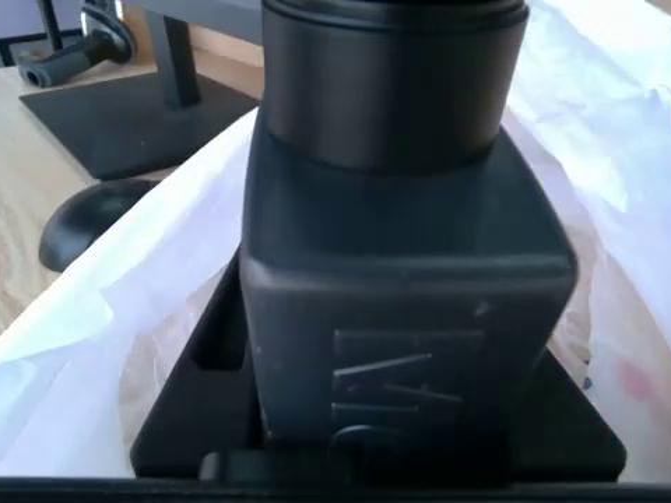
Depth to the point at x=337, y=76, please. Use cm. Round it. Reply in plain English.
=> In camera coordinates, the point at x=337, y=76 has a depth of 5 centimeters.
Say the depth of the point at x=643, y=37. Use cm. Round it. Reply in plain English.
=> From the viewpoint of this photo, the point at x=643, y=37 is 15 centimeters away.
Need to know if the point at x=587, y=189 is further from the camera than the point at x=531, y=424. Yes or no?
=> yes
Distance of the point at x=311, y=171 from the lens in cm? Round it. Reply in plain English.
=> In camera coordinates, the point at x=311, y=171 has a depth of 6 centimeters.
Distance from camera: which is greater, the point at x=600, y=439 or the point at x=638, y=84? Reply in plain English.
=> Between the point at x=600, y=439 and the point at x=638, y=84, the one lying at greater depth is the point at x=638, y=84.
